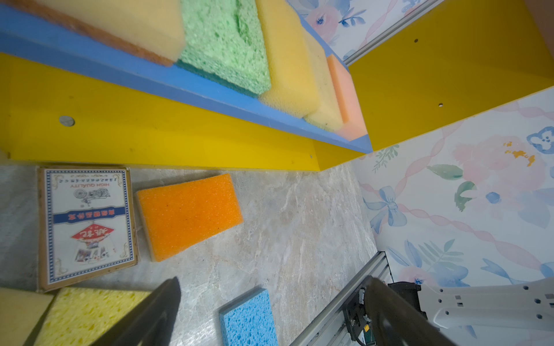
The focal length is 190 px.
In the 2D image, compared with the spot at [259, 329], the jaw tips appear higher.
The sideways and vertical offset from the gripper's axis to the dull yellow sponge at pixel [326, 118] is 6.5cm right and 4.4cm up.
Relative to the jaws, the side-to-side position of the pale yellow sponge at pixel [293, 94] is 2.0cm right.
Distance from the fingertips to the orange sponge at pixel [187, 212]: 16.4cm.
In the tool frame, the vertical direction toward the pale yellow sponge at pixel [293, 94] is up.
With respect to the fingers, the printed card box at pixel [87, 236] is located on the left.
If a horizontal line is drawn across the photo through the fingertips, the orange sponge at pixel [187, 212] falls above it.
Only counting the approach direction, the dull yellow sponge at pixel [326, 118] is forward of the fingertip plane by 16.8cm.
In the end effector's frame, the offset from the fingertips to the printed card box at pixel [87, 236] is 15.1cm left, 2.4cm down and 6.3cm forward.
